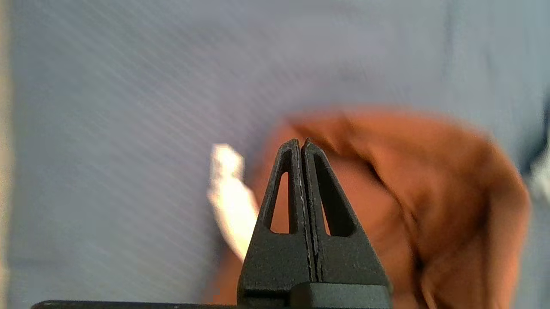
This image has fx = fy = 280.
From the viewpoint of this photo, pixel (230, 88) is 0.202 m away.
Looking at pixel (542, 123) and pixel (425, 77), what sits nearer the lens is pixel (425, 77).
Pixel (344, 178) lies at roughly 0.215 m from the camera.
